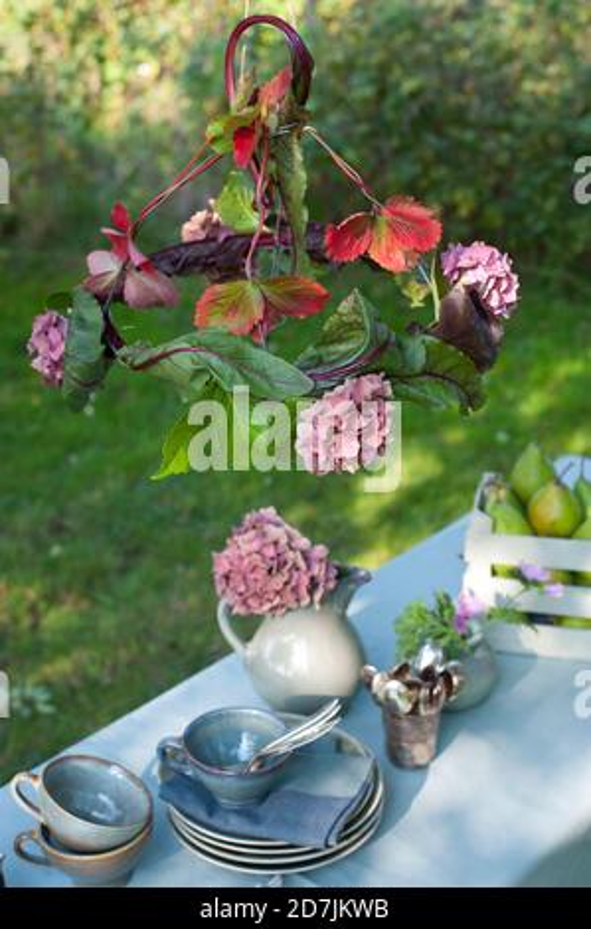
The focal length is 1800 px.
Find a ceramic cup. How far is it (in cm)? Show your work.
Location: (85, 801)
Edges: (10, 785), (151, 817)
Apparent size = √((151 − 10)² + (817 − 785)²) = 145 px
Actual size ≈ 13.5 cm
Distance from the camera = focal length × actual size ÷ apparent size = 1800 × 13.5 ÷ 145 = 167.6 cm
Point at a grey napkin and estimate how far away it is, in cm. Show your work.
Location: (289, 803)
Edges: (165, 801), (368, 787)
Apparent size = √((368 − 165)² + (801 − 787)²) = 203 px
Actual size ≈ 19.2 cm
Distance from the camera = focal length × actual size ÷ apparent size = 1800 × 19.2 ÷ 203 = 170.2 cm
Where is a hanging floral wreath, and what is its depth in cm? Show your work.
Location: (285, 293)
Edges: (52, 301), (514, 301)
Apparent size = 514 − 52 = 462 px
Actual size ≈ 39.5 cm
Distance from the camera = focal length × actual size ÷ apparent size = 1800 × 39.5 ÷ 462 = 153.9 cm
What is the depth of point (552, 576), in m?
2.031
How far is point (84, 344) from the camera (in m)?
1.536
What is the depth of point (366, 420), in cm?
151.1
